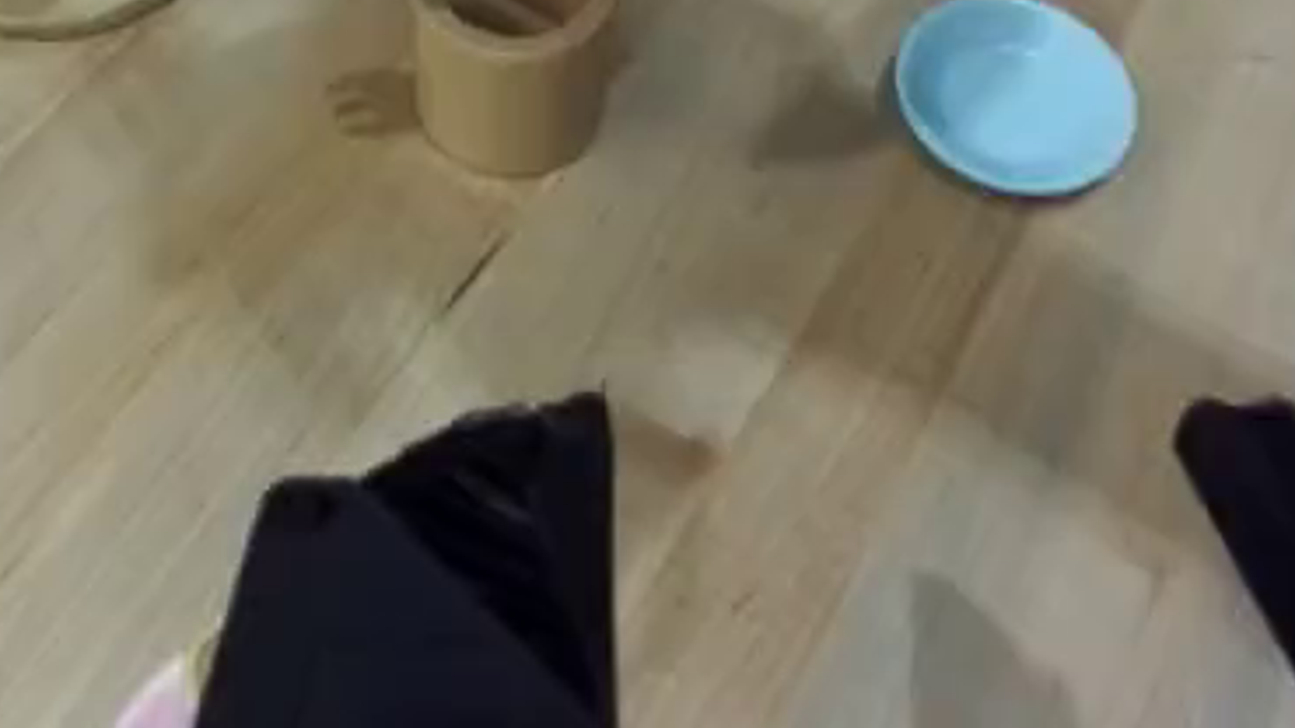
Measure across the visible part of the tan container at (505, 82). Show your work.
Physical size ≈ 5.1 cm
Edges: (418, 47), (603, 47)
Size in the image = 603 - 418 = 185 px
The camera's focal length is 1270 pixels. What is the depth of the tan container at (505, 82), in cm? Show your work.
Depth = focal length × physical size / size in the image = 1270 × 5.1 / 185 = 35.0 cm
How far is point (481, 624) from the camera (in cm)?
12.1
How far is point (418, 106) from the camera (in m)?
0.397
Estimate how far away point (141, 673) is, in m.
0.316
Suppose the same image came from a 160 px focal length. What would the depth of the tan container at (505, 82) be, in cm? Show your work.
Depth = focal length × physical size / size in the image = 160 × 5.1 / 185 = 4.4 cm
